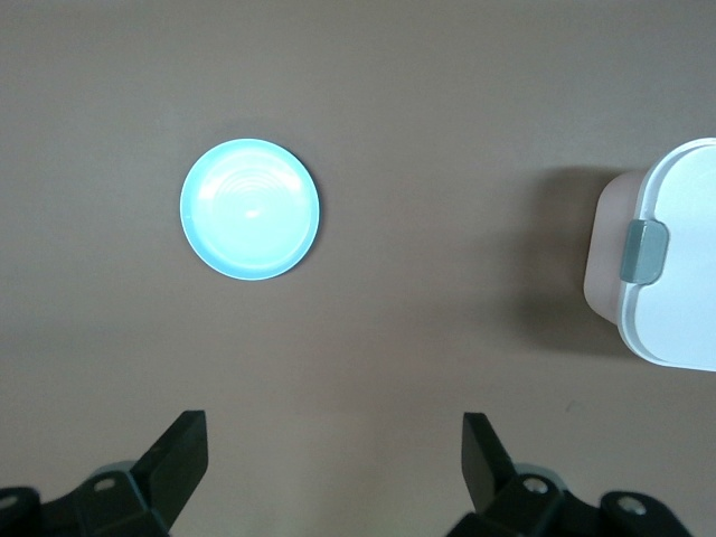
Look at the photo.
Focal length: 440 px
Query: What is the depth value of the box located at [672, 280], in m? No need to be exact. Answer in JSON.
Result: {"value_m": 0.44}
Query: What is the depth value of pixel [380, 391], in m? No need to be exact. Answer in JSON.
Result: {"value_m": 0.63}
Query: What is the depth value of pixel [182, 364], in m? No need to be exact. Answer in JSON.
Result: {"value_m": 0.63}
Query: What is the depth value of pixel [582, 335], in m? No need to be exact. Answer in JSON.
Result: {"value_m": 0.61}
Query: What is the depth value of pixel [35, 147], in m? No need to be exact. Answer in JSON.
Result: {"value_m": 0.58}
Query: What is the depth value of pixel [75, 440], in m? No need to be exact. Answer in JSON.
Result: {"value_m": 0.65}
